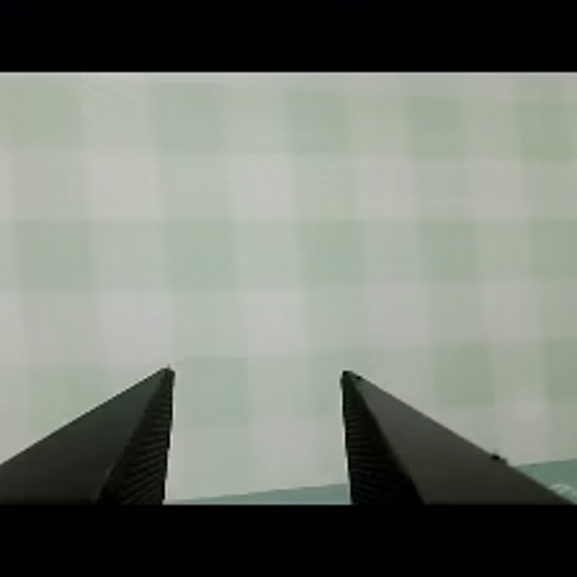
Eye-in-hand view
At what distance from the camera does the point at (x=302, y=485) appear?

36 cm

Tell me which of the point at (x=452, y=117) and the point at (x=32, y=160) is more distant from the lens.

The point at (x=452, y=117)

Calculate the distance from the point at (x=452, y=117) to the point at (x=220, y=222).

16 cm

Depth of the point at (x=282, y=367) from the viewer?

36 cm

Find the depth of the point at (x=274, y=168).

36 cm

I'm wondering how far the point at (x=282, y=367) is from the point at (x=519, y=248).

17 cm

